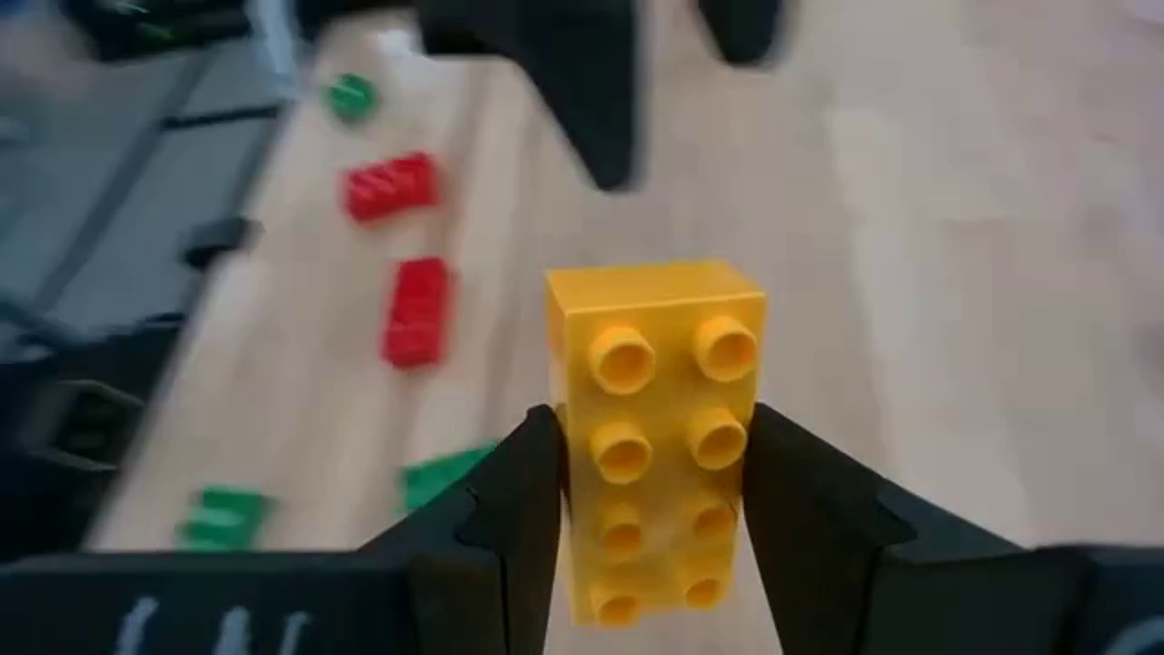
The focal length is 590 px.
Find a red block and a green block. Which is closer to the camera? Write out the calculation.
Red block: pixel (410, 346), depth: about 32.0 cm
Green block: pixel (353, 91), depth: about 45.6 cm
Comparison: 32.0 < 45.6
Closer: red block
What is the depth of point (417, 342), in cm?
31.9
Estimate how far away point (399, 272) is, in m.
0.346
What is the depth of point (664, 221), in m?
0.345
